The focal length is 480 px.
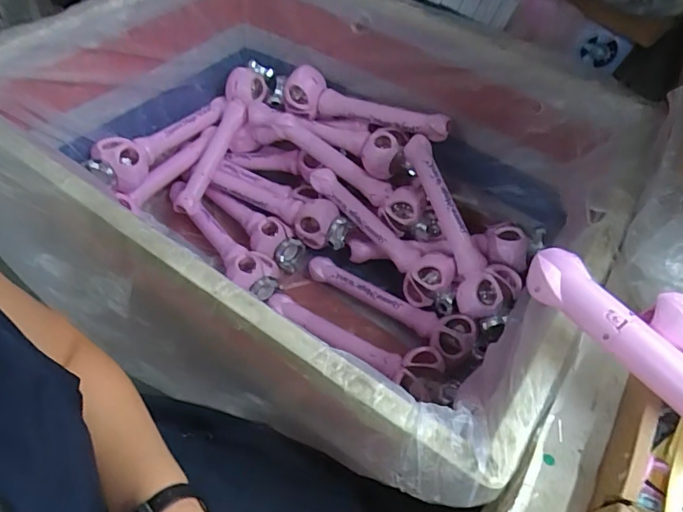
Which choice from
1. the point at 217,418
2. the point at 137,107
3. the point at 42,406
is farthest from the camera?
the point at 137,107

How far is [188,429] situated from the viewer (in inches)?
18.97

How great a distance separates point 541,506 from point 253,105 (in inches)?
32.19

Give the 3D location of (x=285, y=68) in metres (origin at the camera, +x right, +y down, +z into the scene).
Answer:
(-0.118, -0.390, 1.013)

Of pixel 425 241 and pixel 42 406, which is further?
pixel 425 241

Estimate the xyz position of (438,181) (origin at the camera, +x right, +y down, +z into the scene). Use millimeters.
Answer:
(165, -127, 836)

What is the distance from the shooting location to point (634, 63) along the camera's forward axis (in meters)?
0.789

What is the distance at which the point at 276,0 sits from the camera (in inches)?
33.46

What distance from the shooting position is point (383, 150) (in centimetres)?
88.7

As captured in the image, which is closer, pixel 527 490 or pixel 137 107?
pixel 527 490

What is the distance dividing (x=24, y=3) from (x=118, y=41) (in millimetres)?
648

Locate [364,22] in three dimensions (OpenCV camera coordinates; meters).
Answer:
(0.038, -0.385, 0.807)

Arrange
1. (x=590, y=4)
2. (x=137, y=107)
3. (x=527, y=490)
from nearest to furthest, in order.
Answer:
1. (x=527, y=490)
2. (x=590, y=4)
3. (x=137, y=107)

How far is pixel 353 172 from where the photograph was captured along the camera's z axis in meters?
0.915

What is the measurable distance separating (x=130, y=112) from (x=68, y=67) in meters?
0.168

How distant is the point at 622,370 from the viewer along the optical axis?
46.5 centimetres

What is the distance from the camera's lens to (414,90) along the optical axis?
2.775 ft

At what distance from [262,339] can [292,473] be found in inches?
5.68

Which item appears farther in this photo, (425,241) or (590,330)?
(425,241)

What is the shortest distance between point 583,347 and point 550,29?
1.806 feet

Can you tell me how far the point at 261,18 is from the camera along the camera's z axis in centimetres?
92.4

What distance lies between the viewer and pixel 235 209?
0.980 m

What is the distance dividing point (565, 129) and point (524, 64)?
0.122m
